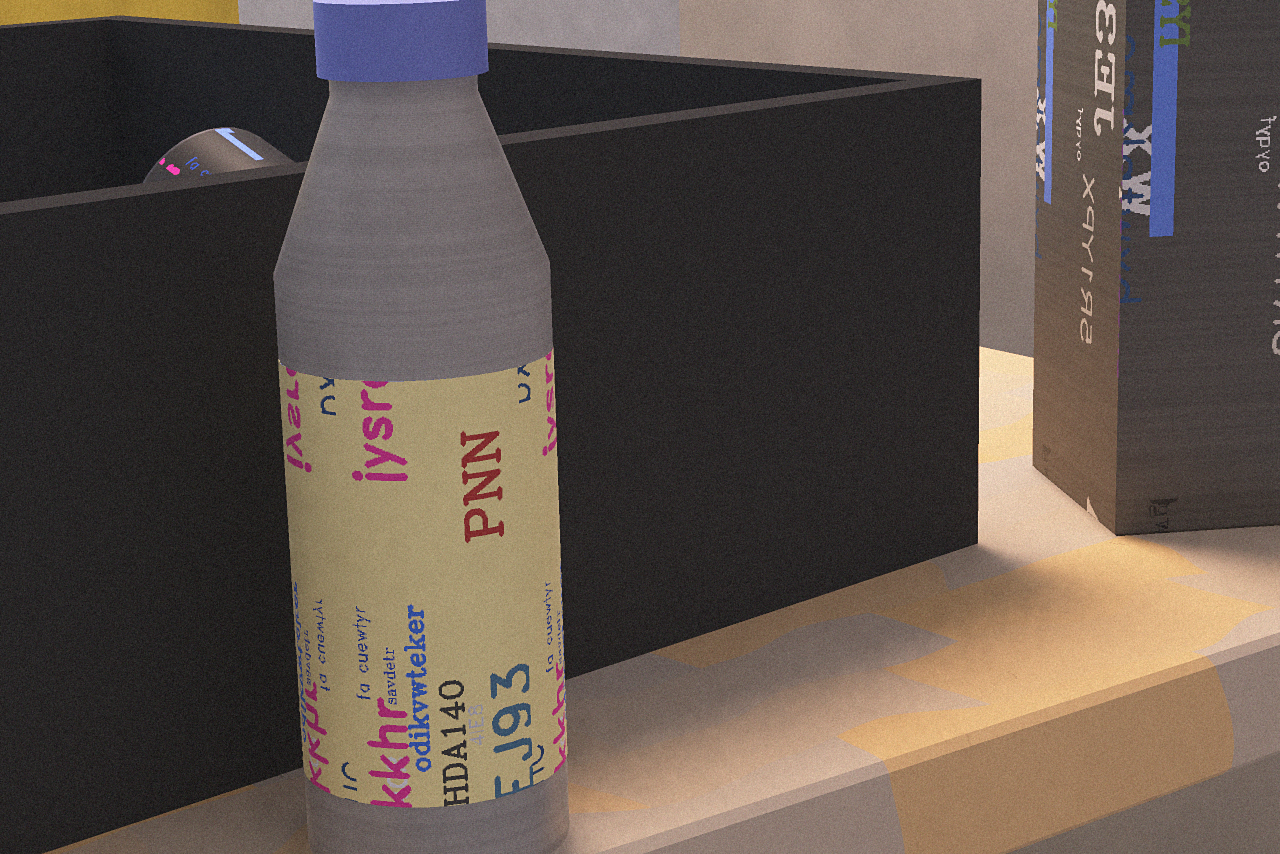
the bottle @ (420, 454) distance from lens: 42.5 centimeters
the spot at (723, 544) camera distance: 57.6 centimeters
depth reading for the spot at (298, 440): 43.5 centimeters
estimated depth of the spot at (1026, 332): 98.1 centimeters
